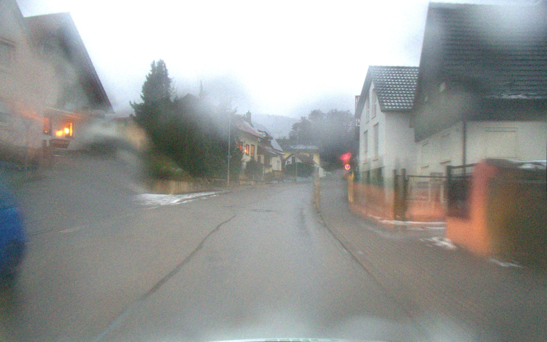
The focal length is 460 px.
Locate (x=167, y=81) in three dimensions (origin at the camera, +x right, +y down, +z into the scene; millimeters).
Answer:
(-8783, -6544, 36563)

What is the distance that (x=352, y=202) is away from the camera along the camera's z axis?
79.0 ft

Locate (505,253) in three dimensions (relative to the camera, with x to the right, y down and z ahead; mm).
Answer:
(3942, 1411, 7970)

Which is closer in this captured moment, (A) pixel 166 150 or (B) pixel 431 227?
(B) pixel 431 227

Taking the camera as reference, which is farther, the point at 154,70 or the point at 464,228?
the point at 154,70

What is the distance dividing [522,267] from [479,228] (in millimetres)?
1488

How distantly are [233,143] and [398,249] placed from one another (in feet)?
123

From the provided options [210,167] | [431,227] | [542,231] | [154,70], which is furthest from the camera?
[154,70]

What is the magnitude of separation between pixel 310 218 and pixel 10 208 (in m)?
11.1

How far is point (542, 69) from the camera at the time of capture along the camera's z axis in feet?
61.3

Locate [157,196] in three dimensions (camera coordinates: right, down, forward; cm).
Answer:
(-642, 142, 2443)

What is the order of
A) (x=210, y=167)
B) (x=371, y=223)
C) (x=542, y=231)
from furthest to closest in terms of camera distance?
(x=210, y=167), (x=371, y=223), (x=542, y=231)

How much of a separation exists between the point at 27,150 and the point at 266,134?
48925mm

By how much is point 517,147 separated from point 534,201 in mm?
10796

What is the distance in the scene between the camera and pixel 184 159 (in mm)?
31802

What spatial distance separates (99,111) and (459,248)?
37280mm

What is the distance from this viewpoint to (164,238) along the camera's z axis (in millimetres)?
10147

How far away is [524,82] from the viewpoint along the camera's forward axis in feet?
59.2

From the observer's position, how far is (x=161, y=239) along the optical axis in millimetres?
10127

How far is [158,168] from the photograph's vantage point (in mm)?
27029

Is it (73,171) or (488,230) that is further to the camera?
(73,171)

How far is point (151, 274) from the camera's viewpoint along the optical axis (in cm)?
683

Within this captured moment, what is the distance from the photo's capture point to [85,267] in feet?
23.1
